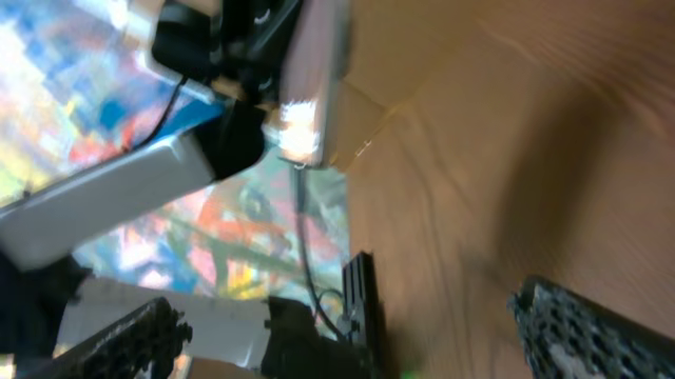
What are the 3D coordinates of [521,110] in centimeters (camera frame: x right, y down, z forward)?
(24.8, -10.3, 45.0)

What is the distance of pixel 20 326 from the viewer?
28.5 cm

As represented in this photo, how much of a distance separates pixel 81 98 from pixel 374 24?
790 millimetres

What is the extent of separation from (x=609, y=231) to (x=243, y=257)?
1036mm

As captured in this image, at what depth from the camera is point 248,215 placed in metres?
1.041

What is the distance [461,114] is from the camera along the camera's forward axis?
0.565 m

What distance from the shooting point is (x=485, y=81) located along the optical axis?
0.549 meters

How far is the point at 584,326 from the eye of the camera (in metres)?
0.071

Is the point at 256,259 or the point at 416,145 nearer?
the point at 416,145

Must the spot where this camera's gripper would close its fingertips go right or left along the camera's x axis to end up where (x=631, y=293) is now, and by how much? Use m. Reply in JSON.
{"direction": "right", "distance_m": 0.225}

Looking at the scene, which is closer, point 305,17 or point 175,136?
point 305,17

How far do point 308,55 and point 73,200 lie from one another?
0.246 meters

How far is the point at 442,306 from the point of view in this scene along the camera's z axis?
410 mm

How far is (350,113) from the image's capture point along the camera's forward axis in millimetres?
818

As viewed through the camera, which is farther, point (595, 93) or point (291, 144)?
point (595, 93)

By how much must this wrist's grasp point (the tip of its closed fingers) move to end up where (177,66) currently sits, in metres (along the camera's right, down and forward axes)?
(-0.122, -0.129, 0.170)

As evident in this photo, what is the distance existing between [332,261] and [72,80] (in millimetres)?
904

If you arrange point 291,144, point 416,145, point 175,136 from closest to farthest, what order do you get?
point 291,144
point 175,136
point 416,145

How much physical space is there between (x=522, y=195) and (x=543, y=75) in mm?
177

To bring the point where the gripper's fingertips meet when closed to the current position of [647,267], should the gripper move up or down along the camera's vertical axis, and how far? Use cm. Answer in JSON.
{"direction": "down", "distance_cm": 2.6}

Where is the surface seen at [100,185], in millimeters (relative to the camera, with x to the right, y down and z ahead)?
(-203, -2, 294)

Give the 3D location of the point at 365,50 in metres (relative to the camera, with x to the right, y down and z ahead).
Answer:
(0.067, -0.296, 0.732)

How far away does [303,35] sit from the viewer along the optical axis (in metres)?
0.200

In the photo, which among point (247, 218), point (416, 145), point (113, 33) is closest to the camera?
point (416, 145)

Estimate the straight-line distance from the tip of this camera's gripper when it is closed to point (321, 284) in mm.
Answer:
1181

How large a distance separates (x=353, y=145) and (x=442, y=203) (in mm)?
408

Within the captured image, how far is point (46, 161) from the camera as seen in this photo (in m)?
0.997
